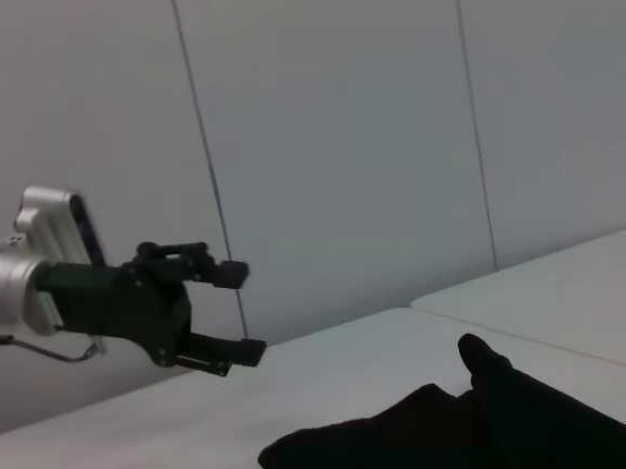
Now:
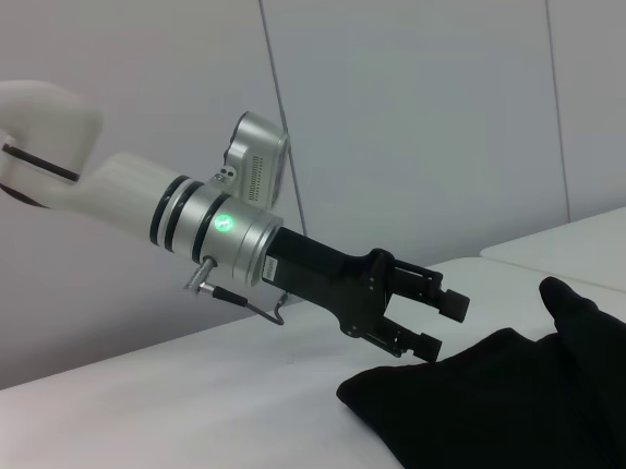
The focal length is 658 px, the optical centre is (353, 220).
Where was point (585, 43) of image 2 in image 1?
[505, 100]
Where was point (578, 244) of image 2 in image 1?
[502, 295]
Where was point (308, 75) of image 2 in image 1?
[237, 131]
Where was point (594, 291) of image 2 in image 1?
[517, 344]
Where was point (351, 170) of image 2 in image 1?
[281, 224]
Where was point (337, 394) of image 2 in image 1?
[259, 461]
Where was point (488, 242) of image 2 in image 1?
[418, 292]
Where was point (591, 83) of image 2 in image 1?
[512, 138]
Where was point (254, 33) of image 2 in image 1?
[182, 89]
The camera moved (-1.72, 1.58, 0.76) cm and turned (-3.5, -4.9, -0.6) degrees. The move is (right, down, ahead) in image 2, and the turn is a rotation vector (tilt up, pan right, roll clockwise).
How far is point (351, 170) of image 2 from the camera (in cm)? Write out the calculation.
Same point in image 1: (281, 224)
Lens distortion: small
Without the rotation = (281, 224) rotated by (3.5, 4.9, 0.6) degrees = (338, 183)
Shift in x = 338 − 351 = -13 px
Pixels from centre = 338 − 353 = -15 px
Depth = (focal length × move right − pixels from centre × move ahead) ÷ shift = (658 × (-1.72) − (-15) × 0.76) ÷ (-13) = (-1131.76 − (-11.4)) ÷ (-13) = -1120.36 ÷ (-13) = 86.2 cm
